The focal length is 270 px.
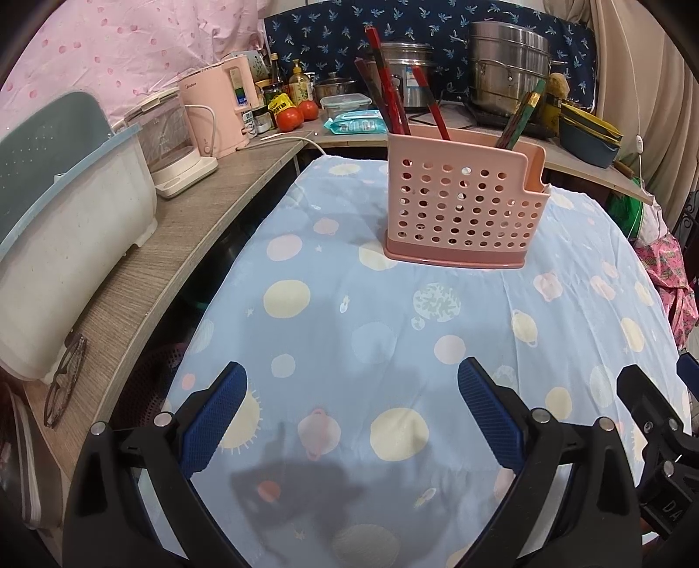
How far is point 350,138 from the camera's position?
0.60 meters

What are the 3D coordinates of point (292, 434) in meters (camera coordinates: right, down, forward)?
(-0.048, 0.124, 0.194)

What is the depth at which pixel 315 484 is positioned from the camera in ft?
0.54

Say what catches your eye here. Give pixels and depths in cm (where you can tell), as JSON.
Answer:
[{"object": "pink perforated utensil holder", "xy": [465, 208], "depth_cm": 25.0}, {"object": "pink kettle", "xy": [219, 114], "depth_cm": 48.5}, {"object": "blue planet-print cloth", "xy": [393, 332], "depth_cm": 25.1}, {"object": "steel stacked steamer", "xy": [509, 66]}, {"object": "wooden counter", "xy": [144, 280], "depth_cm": 27.3}]

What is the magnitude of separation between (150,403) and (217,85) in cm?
73.5

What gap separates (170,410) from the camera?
206 millimetres

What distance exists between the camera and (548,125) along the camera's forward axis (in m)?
0.65

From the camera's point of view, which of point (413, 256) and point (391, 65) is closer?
point (413, 256)

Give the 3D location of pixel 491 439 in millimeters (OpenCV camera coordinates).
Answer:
(50, 55, 74)

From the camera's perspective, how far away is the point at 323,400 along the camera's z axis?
0.21 m

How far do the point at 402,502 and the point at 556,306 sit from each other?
262mm

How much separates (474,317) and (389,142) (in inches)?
7.54

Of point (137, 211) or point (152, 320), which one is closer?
point (152, 320)

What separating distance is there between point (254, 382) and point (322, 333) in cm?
8.1

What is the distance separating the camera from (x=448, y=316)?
258mm

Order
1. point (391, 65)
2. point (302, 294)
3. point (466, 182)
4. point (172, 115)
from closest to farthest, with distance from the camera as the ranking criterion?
point (466, 182)
point (302, 294)
point (172, 115)
point (391, 65)

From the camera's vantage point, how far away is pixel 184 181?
0.43 meters

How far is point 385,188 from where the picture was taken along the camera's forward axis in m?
0.43
